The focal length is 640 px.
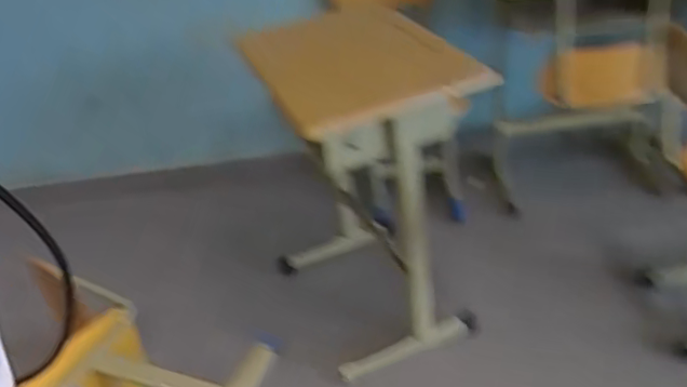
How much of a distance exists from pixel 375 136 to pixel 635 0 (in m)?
1.116

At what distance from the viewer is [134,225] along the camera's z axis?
2010mm

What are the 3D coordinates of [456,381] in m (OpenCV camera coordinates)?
(0.327, 0.543, 1.830)

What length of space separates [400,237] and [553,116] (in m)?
0.783

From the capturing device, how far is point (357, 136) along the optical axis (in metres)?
1.262

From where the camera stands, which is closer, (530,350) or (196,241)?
(530,350)

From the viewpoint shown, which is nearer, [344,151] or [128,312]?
[344,151]

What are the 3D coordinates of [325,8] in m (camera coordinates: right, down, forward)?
(-0.046, -0.485, 1.663)

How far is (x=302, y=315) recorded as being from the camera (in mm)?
1783

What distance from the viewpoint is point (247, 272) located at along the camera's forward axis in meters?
1.892

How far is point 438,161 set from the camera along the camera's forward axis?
2081 mm

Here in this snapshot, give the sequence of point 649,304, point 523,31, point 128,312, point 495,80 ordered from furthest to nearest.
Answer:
point 523,31
point 649,304
point 128,312
point 495,80

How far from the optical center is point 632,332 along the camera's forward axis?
166.8 centimetres

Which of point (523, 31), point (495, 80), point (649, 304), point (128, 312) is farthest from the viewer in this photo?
point (523, 31)

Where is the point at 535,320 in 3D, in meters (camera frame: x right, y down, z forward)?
(0.550, 0.364, 1.800)

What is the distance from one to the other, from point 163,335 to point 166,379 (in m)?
0.498

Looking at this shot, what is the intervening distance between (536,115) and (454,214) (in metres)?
0.443

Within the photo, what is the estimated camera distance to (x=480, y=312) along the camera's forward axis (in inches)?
72.25

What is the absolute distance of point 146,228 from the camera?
1990 millimetres

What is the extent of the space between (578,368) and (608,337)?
0.384 feet

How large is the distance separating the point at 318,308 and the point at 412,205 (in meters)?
0.458

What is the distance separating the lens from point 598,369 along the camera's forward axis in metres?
1.680

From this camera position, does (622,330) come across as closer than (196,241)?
Yes
